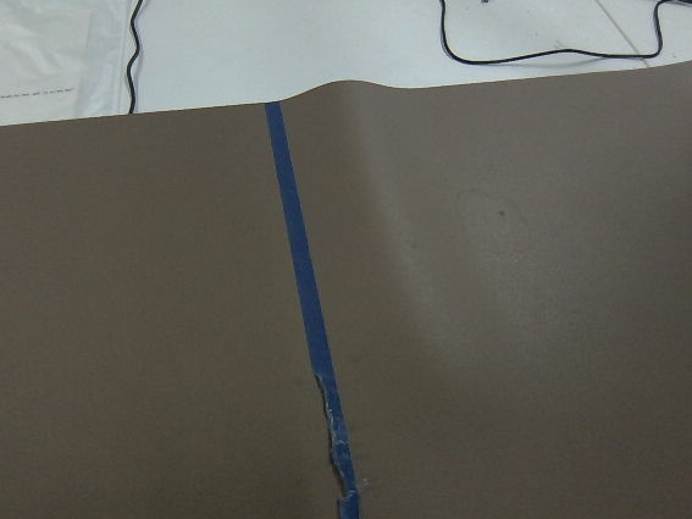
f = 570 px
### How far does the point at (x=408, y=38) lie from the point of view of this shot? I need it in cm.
61.4 cm, roughly.

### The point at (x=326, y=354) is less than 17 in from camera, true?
Yes

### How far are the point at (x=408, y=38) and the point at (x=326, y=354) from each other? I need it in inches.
They're about 17.6 in apart.

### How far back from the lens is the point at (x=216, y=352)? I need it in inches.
10.8 in from the camera.

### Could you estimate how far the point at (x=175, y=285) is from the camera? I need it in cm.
Its depth is about 29.6 cm.

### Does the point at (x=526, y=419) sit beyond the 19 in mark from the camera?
No

